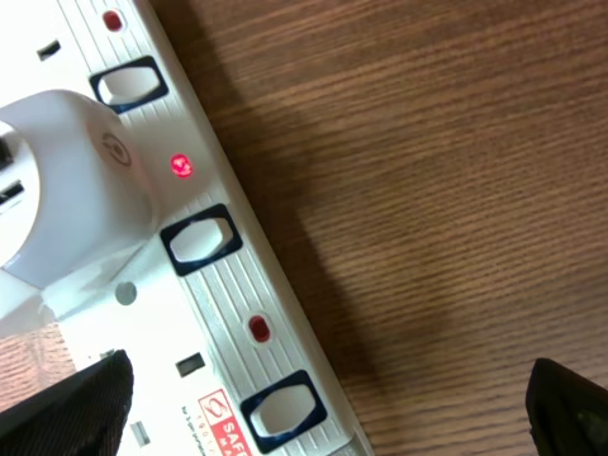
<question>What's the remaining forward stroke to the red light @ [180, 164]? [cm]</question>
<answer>about 4.7 cm</answer>
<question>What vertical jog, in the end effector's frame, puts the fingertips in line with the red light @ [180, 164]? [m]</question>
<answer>0.037 m up</answer>
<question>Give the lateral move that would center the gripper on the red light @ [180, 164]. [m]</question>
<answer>0.045 m left</answer>
